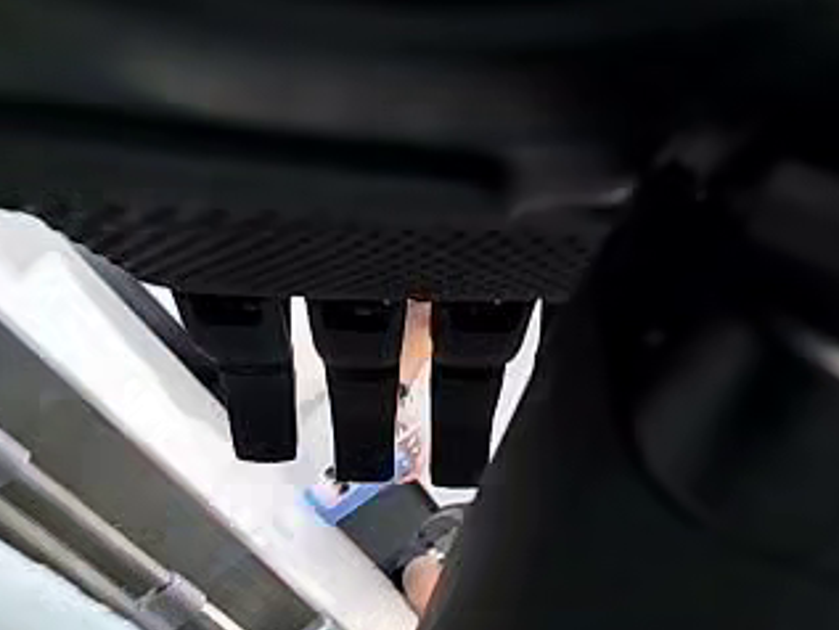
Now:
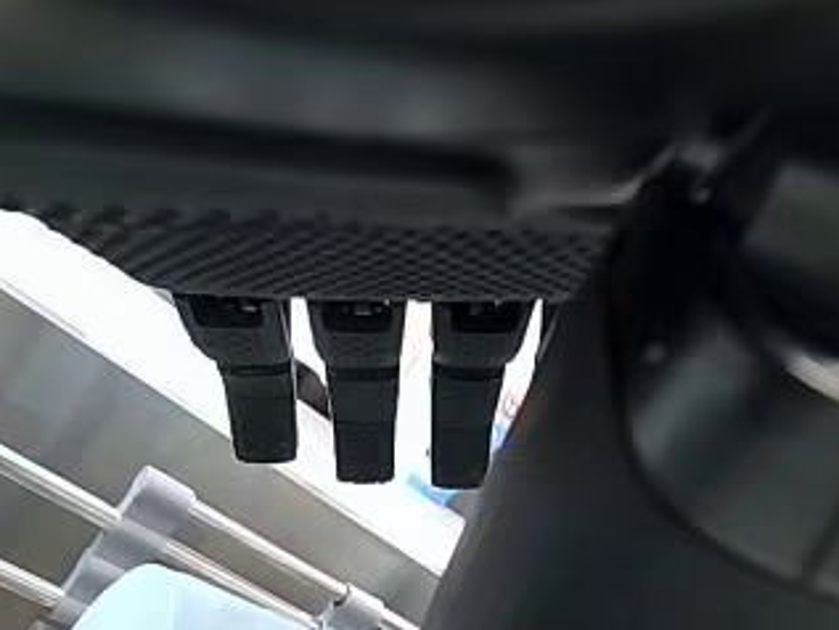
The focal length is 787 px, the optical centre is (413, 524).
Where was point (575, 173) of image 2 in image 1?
on the gripper
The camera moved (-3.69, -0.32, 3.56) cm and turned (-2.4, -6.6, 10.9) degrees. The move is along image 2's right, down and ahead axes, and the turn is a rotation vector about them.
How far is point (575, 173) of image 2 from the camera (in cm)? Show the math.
In image 1: it moves with the camera, so can't triangulate
Estimated depth ≈ 4.9 cm
